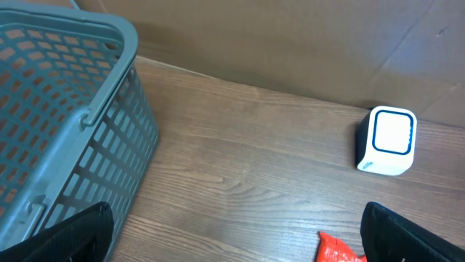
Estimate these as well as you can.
Q: How far off is the basket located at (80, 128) from whoever took this picture? Answer in a sentence.
A: Measured from the camera, the basket is 27.9cm away.
Q: Find the left/right offset of the basket relative to the tips of the gripper. Answer in a sentence.
A: The left/right displacement of the basket relative to the tool tip is 18.3cm left.
